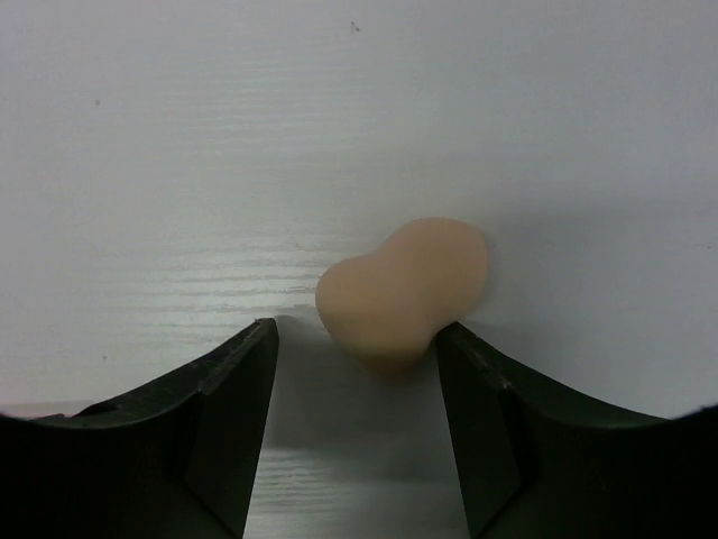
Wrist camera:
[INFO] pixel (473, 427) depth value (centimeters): 10
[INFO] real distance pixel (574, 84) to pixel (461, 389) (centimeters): 11
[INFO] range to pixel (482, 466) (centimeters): 9
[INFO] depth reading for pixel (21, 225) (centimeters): 16
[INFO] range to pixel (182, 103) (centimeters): 16
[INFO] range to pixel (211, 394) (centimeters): 8
